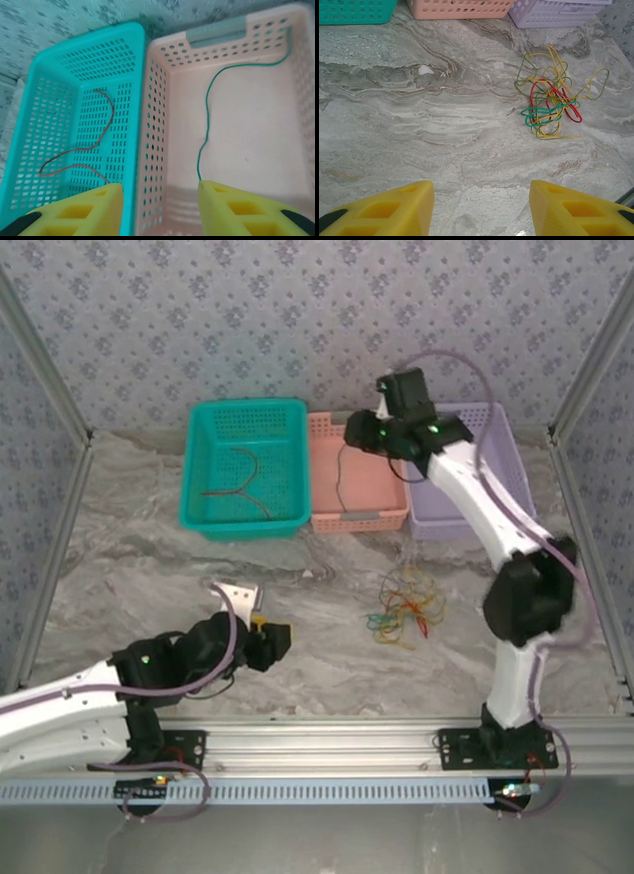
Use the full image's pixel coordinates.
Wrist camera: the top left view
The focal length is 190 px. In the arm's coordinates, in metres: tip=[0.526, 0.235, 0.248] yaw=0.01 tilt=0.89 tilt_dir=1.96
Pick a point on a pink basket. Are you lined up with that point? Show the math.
Pink basket: at (147, 98)
Going straight down, the gripper lands at: (222, 189)
Gap right in the picture ≈ -0.078 m
Gap up in the picture ≈ 0.126 m
Picture right, in the arm's axes = (cos(yaw), sin(yaw)) = (cos(0.01), sin(0.01)) = (1.000, 0.010)
Picture up, in the arm's axes = (-sin(yaw), cos(yaw)) = (-0.010, 1.000)
Move = gap right * picture right + gap up * picture up = -0.078 * (1.000, 0.010) + 0.126 * (-0.010, 1.000) = (-0.079, 0.125) m
Goal = tip + move = (0.526, 0.235) + (-0.079, 0.125) = (0.447, 0.360) m
Distance to move = sqrt((-0.079)^2 + 0.125^2) = 0.148 m
Lined up (within 0.02 m)? 0.148 >= 0.02, so no
